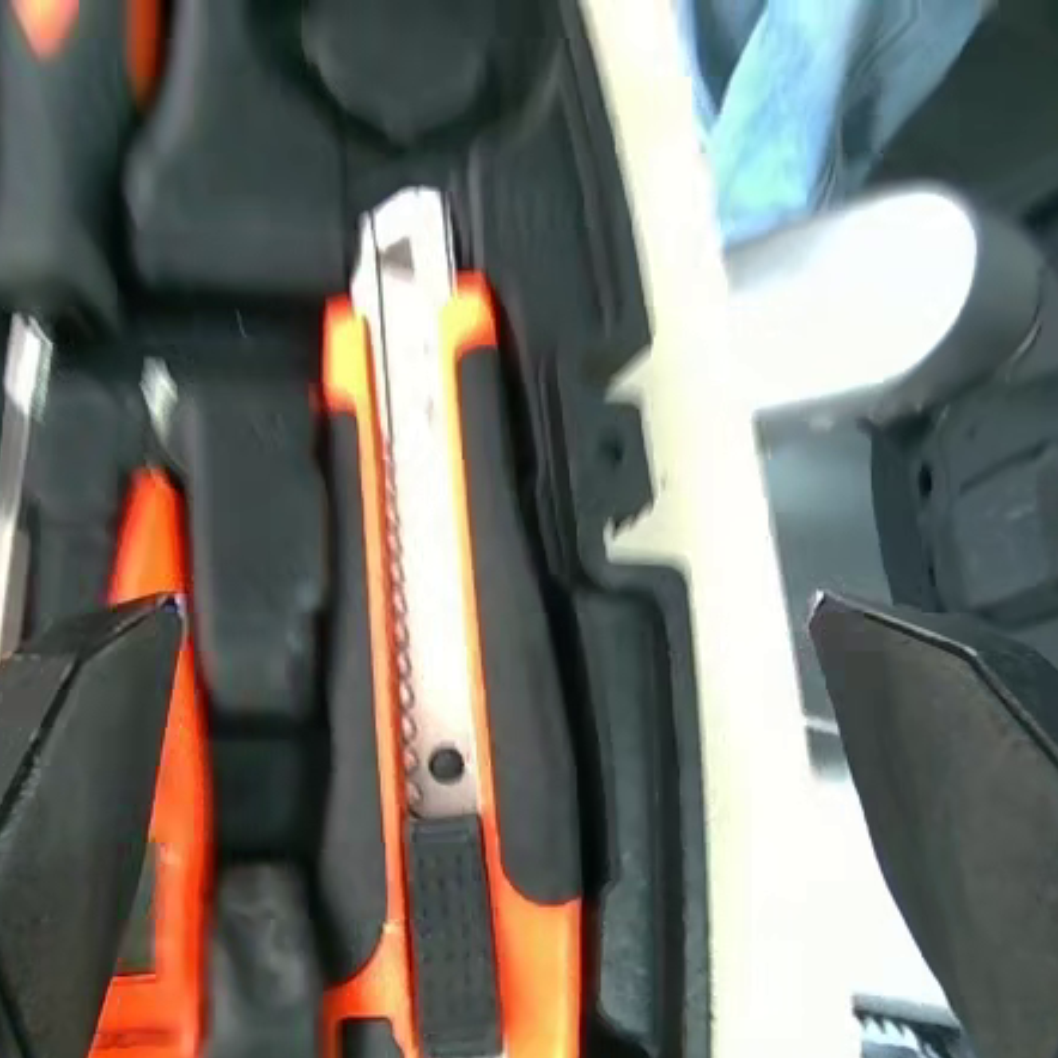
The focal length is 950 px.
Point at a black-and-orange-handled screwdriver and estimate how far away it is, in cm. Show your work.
Pixel: (458, 922)
Endpoints: (331, 642), (551, 642)
Apparent size = 551 − 331 = 220 px
True size ≈ 3.3 cm
Distance = focal length × true size / apparent size = 950 × 3.3 / 220 = 14.2 cm
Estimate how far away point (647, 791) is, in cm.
13.9
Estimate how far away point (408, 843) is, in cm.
13.5
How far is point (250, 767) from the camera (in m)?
0.14
